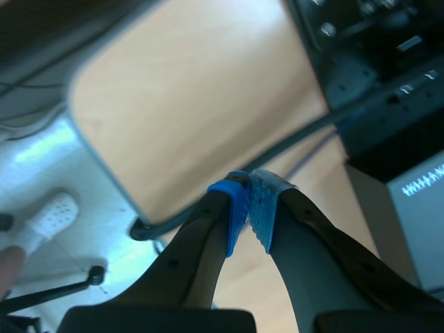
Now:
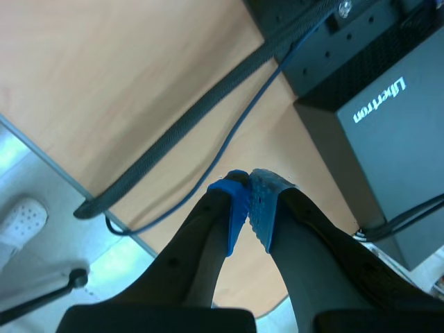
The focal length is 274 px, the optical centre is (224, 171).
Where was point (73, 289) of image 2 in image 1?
[90, 285]
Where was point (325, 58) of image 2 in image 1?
[380, 125]
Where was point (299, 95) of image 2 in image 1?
[351, 155]
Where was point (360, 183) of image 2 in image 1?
[399, 248]
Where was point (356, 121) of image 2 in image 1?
[407, 194]
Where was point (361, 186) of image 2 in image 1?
[400, 251]
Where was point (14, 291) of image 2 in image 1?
[36, 277]
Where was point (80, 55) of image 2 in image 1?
[163, 101]
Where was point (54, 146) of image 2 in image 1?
[126, 175]
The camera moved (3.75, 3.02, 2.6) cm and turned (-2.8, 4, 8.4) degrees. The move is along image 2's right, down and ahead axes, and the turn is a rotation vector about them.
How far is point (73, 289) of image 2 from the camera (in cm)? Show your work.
Match in image 1: (90, 285)
Lens distortion: small
Without the rotation = (90, 285) rotated by (2.8, -4, -8.4) degrees = (86, 293)
Disparity in x = 86 - 73 = 13 px
Pixels from centre = 86 - 224 = -138 px
Depth = (focal length × move right - pixels from centre × move ahead) / disparity = (274 × 3.75 - (-138) × 2.6) / 13 = (1027.5 - (-358.8)) / 13 = 1386.3 / 13 = 106.6 cm
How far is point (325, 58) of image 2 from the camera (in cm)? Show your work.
Match in image 1: (380, 125)
Lens distortion: small
Without the rotation = (380, 125) rotated by (2.8, -4, -8.4) degrees = (348, 93)
Disparity in y = 93 - 58 = 35 px
Pixels from centre = 93 - 171 = -78 px
Depth = (focal length × move down - pixels from centre × move ahead) / disparity = (274 × 3.02 - (-78) × 2.6) / 35 = (827.48 - (-202.8)) / 35 = 1030.28 / 35 = 29.4 cm
